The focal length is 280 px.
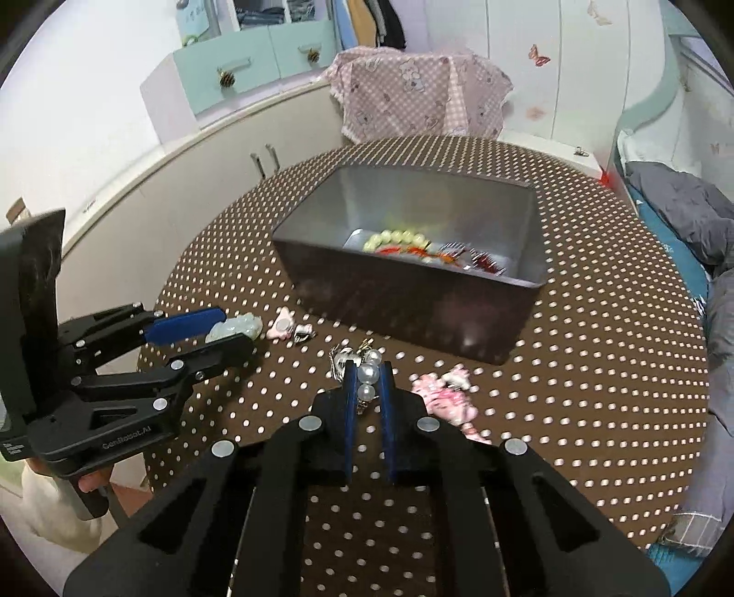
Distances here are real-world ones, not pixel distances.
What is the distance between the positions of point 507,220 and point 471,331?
91 millimetres

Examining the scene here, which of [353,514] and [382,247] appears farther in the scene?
[382,247]

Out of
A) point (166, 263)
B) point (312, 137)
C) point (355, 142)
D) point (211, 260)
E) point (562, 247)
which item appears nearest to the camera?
point (562, 247)

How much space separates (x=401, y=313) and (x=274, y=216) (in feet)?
0.678

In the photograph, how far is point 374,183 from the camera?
0.196m

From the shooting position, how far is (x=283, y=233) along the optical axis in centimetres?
15.8

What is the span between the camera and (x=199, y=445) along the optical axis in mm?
139

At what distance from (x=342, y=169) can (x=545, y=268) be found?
0.507ft

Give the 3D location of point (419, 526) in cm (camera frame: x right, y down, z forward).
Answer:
(2.5, 10.6, 10.1)

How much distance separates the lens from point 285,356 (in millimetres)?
174

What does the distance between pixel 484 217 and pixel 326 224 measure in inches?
4.43

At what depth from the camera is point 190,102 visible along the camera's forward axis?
1.794ft

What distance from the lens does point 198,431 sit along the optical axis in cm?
14.5

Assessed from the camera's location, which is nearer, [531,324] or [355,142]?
[531,324]

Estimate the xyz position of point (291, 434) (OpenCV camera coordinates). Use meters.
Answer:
(-0.020, 0.037, 0.070)

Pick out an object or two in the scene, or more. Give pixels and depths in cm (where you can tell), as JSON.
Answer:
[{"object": "small silver charm", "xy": [302, 332], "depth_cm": 17.7}, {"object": "pink bead bracelet", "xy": [447, 397]}, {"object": "dark box", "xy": [413, 294], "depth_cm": 13.2}]

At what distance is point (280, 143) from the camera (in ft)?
2.561

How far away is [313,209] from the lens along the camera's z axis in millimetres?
179
